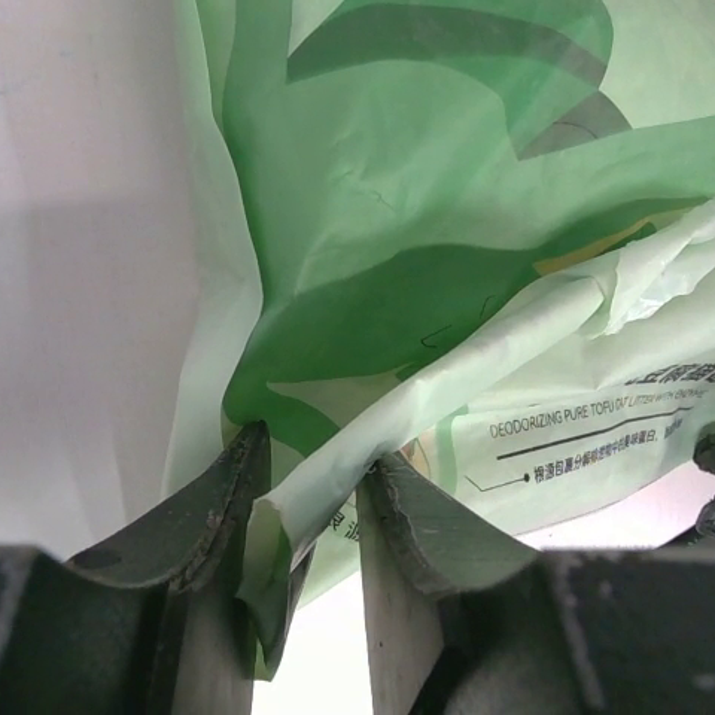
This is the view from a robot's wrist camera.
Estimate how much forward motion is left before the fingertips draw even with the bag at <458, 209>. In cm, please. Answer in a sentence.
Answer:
Only counting the approach direction, the bag at <458, 209> is forward of the fingertip plane by 2.4 centimeters.
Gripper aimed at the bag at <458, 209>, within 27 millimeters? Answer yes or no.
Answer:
no
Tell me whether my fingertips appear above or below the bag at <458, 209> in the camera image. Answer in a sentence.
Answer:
In the camera image, the fingertips are below the bag at <458, 209>.
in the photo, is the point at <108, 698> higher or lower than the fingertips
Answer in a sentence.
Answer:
The point at <108, 698> is lower in the photo.
